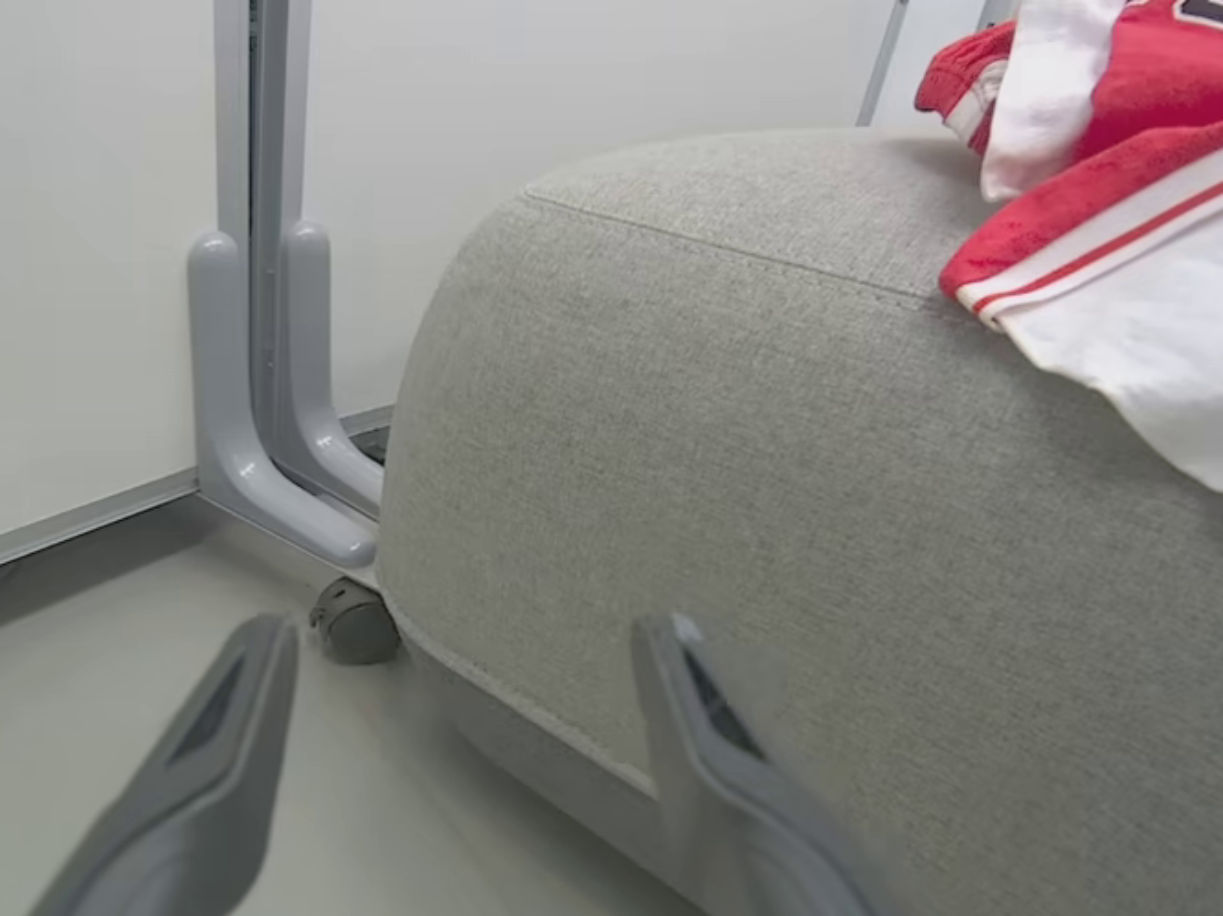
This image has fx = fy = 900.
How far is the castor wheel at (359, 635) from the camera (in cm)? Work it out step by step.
Actual size ≈ 6.0 cm
Edges: (332, 585), (375, 664)
Size in the image = √((375 − 332)² + (664 − 585)²) = 90 px
Depth = focal length × actual size ÷ size in the image = 900 × 6.0 ÷ 90 = 60.0 cm
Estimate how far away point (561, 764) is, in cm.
42.1
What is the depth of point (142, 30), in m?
0.471
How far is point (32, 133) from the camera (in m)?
0.450
